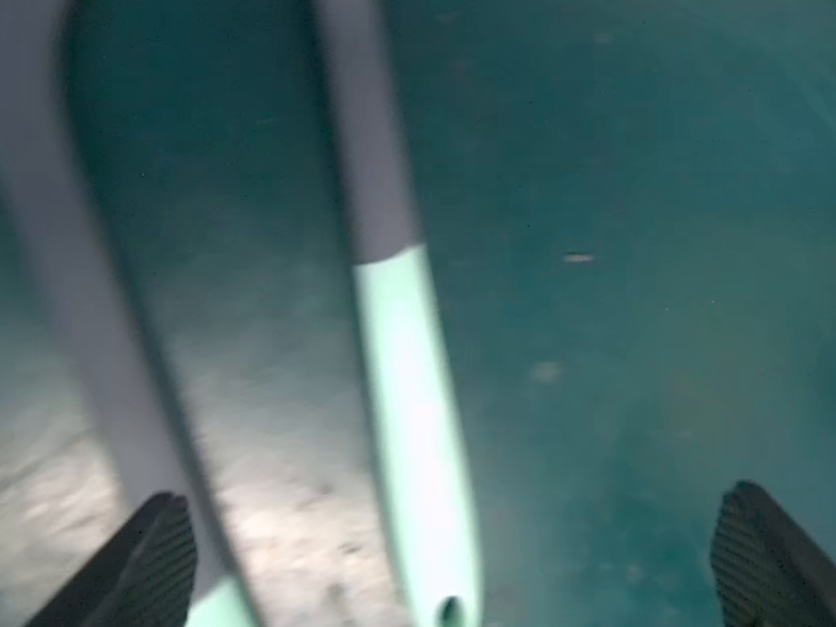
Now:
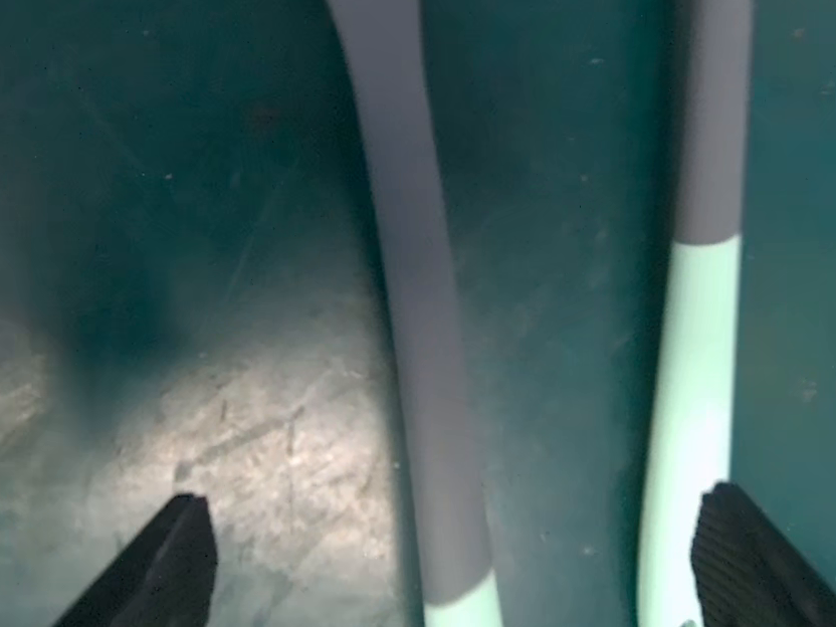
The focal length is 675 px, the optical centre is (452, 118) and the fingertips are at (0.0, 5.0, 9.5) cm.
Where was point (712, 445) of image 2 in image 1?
[433, 436]
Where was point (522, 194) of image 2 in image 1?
[213, 247]
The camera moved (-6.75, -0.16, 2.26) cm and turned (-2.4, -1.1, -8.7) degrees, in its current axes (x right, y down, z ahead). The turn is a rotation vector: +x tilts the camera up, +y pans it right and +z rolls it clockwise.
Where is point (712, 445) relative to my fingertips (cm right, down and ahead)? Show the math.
Match in image 1: (433, 436)
Lens distortion: small
Corrected for the turn = (433, 436) rotated by (2.4, 1.1, 8.7) degrees = (401, 397)
Disparity in x = 401 - 712 = -311 px
Pixels from centre = 401 - 452 = -51 px
Depth = (focal length · move right - pixels from centre · move ahead) / disparity = (675 · (-6.75) - (-51) · 2.26) / (-311) = (-4556.25 - (-115.26)) / (-311) = -4440.99 / (-311) = 14.3 cm
Right of the camera ≈ 5.5 cm
Down from the camera ≈ 6.4 cm
Offset = (right, down, depth) - fingertips = (5.5, 6.4, 14.3) - (0.0, 5.0, 9.5) = (5.5, 1.4, 4.8) cm
Is that point where the fingertips would close? no
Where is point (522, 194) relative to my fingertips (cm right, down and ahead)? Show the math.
Match in image 1: (213, 247)
Lens distortion: small
Corrected for the turn = (213, 247) rotated by (2.4, 1.1, 8.7) degrees = (214, 181)
Disparity in x = 214 - 522 = -308 px
Pixels from centre = 214 - 452 = -238 px
Depth = (focal length · move right - pixels from centre · move ahead) / disparity = (675 · (-6.75) - (-238) · 2.26) / (-308) = (-4556.25 - (-537.88)) / (-308) = -4018.37 / (-308) = 13.0 cm
Right of the camera = (x - centre x) · depth / focal length = (522 - 452) · 13.0 / 675 = 1.3 cm
Down from the camera = (y - centre y) · depth / focal length = (194 - 118) · 13.0 / 675 = 1.5 cm
Offset = (right, down, depth) - fingertips = (1.3, 1.5, 13.0) - (0.0, 5.0, 9.5) = (1.3, -3.5, 3.5) cm
Is that point where the fingertips would close? no
